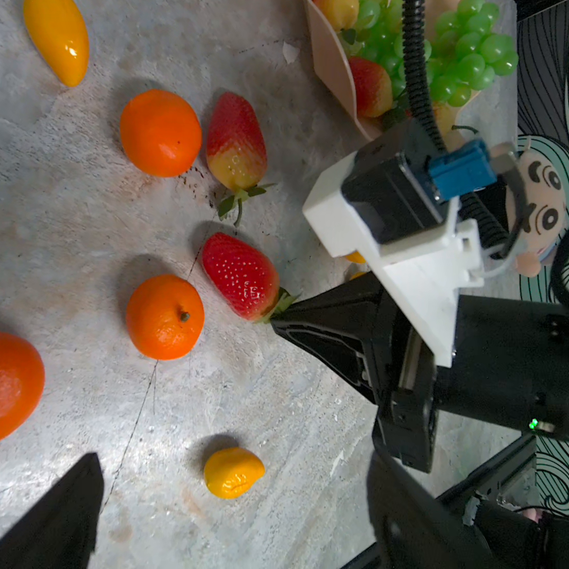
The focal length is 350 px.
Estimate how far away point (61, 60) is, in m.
0.160
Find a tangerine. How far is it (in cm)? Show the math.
Position in the image: (161, 133)
Opposite edges: (123, 150), (197, 118)
Size in pixels = sqrt((197 - 123)**2 + (150 - 118)**2) = 81 px
Real size ~ 4.1 cm
Depth = focal length * real size / size in pixels = 350 * 4.1 / 81 = 17.7 cm
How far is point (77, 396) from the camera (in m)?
0.175
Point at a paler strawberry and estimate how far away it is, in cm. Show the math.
Position in the image: (235, 141)
Opposite edges: (208, 163), (266, 151)
Size in pixels = sqrt((266 - 208)**2 + (163 - 151)**2) = 59 px
Real size ~ 3.6 cm
Depth = focal length * real size / size in pixels = 350 * 3.6 / 59 = 21.4 cm
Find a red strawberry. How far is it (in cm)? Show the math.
Position in the image: (240, 276)
Opposite edges: (214, 234), (271, 315)
Size in pixels = sqrt((271 - 214)**2 + (315 - 234)**2) = 99 px
Real size ~ 6.1 cm
Depth = focal length * real size / size in pixels = 350 * 6.1 / 99 = 21.6 cm
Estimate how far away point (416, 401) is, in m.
0.155
